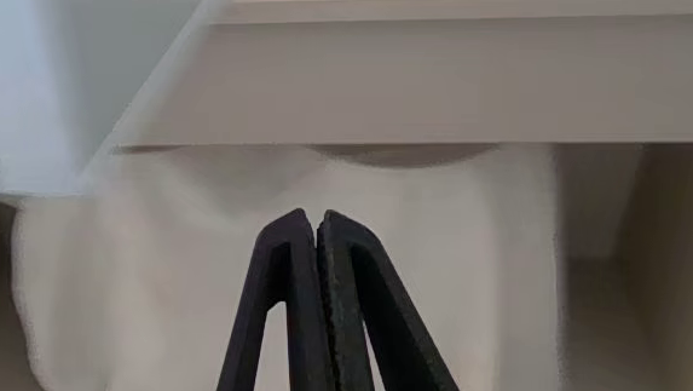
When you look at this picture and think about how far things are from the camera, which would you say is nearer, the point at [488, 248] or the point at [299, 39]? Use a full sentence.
Between the point at [488, 248] and the point at [299, 39], the one that comes first in depth is the point at [299, 39].
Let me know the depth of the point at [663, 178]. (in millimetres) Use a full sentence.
The distance from the camera to the point at [663, 178] is 915 mm.
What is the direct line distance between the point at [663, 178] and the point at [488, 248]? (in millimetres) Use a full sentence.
The point at [488, 248] lies at a distance from the point at [663, 178] of about 313 mm.
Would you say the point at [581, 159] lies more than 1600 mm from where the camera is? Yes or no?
no
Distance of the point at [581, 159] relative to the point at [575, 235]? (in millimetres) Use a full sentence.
A straight line from the point at [575, 235] to the point at [581, 159] would be 114 mm long.
